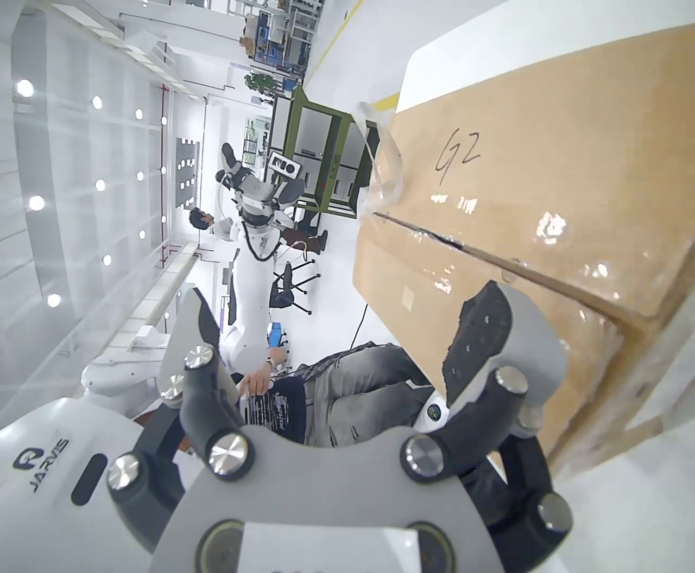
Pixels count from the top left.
The surface at (59, 415) or the surface at (615, 370), which one's closer?
a) the surface at (615, 370)
b) the surface at (59, 415)
-> a)
Taking depth into account, what's the distance between the surface at (411, 249) and the surface at (556, 204)?
a) 49.5 centimeters
b) 13.4 centimeters
c) 25.8 centimeters
d) 95.1 centimeters
-> b)
Tell me the distance from the viewpoint to the surface at (411, 249).
a) 48.2 centimeters
b) 25.6 centimeters
c) 13.6 centimeters
-> b)
What's the depth of the surface at (194, 354) in this frame?
a) 8.1 centimeters
b) 23.7 centimeters
c) 4.8 centimeters
d) 13.9 centimeters
-> a)
Taking 7.9 centimeters as the threshold, is the surface at (556, 204) beyond it from the camera?
a) No
b) Yes
-> b)
Out of the surface at (578, 515) and the surface at (364, 419), which one is the farther away?
a) the surface at (364, 419)
b) the surface at (578, 515)
-> a)
